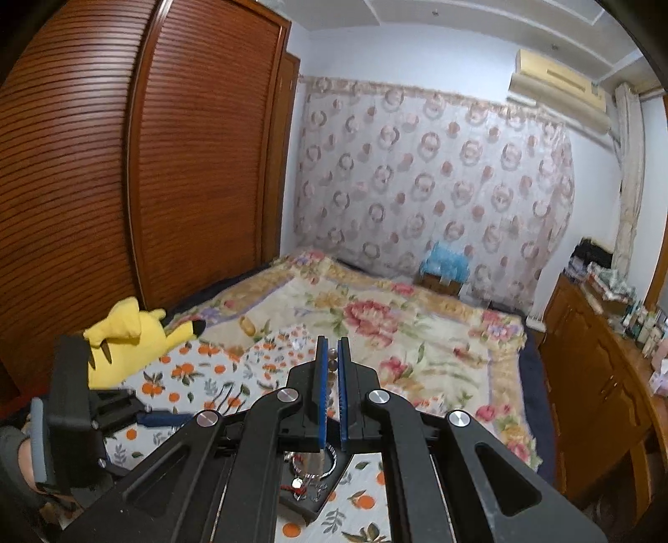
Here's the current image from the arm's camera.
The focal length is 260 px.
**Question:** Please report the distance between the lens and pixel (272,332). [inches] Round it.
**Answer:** Approximately 37 in.

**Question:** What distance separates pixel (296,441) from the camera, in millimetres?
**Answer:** Approximately 66 mm.

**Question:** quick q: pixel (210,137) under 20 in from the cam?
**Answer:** No.

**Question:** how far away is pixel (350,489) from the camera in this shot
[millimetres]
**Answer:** Approximately 251 mm.

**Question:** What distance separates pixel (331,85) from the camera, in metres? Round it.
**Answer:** Approximately 1.71 m.

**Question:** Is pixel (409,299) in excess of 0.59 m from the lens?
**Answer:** Yes.

